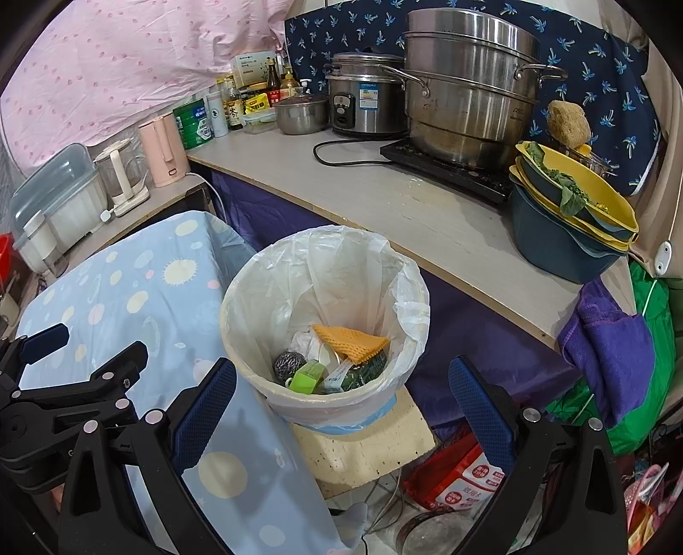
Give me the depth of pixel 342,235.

Its depth is about 37.8 centimetres.

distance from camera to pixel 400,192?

44.9 centimetres, roughly.

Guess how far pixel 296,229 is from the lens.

It's about 66.1 centimetres away.

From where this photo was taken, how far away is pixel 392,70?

32.8 centimetres or so.

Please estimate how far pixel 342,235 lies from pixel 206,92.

The distance is about 103.1 centimetres.

